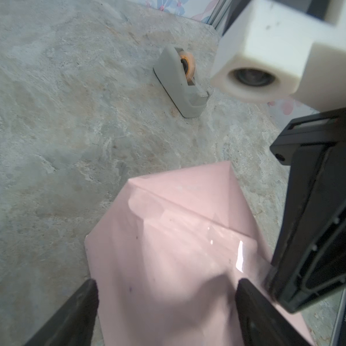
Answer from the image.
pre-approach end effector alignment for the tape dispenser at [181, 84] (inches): right by 1.0, up by 2.8
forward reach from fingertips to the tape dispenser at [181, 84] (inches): 12.1
